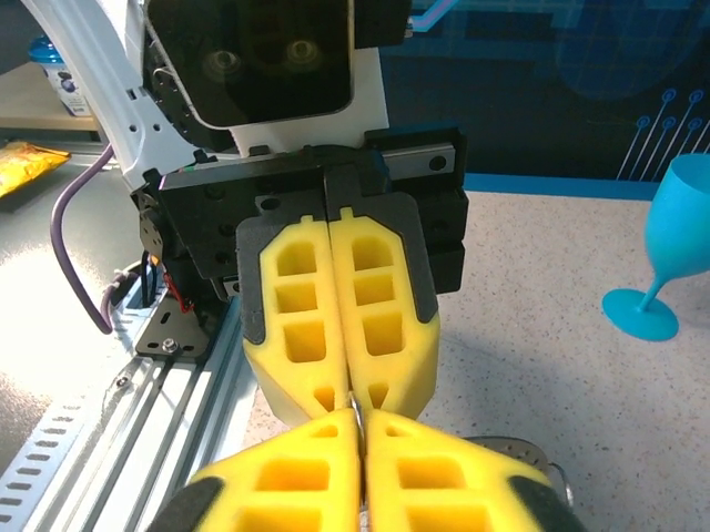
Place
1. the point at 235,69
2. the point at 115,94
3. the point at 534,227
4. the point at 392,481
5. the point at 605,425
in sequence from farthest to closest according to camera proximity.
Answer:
1. the point at 534,227
2. the point at 605,425
3. the point at 115,94
4. the point at 235,69
5. the point at 392,481

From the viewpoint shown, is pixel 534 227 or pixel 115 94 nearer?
pixel 115 94

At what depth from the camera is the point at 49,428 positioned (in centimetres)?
35.8

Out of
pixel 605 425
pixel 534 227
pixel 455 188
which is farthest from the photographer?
pixel 534 227

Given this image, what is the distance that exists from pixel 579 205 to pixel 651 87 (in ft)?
0.62

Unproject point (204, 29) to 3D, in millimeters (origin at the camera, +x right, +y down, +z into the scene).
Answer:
(-33, -53, 94)

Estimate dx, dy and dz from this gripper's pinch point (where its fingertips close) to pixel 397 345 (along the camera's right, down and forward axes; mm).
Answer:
(10, -15, 23)

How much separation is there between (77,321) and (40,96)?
59.7 cm

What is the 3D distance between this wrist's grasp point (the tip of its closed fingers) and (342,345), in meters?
0.02

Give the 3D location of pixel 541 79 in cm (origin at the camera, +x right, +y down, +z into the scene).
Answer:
(26.1, -27.0, 60.8)

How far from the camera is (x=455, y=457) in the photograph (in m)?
0.07

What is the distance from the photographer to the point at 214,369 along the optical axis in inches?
16.01

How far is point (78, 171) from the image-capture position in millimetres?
688

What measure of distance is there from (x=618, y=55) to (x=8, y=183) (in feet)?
2.82

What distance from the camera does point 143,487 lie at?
325mm

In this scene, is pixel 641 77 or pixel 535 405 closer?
pixel 535 405

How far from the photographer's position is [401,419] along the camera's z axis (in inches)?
3.27

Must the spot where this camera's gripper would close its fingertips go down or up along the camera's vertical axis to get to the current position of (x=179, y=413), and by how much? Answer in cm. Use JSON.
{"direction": "down", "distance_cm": 8.9}

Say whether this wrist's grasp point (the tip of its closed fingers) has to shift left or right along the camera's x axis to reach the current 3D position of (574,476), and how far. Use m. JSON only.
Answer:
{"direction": "right", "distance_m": 0.168}

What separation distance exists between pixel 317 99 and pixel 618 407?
0.40 m

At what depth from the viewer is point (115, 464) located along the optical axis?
1.103 feet

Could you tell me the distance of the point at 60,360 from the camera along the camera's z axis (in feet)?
1.35

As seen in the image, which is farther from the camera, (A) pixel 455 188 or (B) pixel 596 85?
(B) pixel 596 85

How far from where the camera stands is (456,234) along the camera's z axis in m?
0.16

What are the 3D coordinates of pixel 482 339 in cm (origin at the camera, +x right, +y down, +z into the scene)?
(12.6, 7.0, 43.6)

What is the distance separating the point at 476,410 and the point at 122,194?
0.57 metres
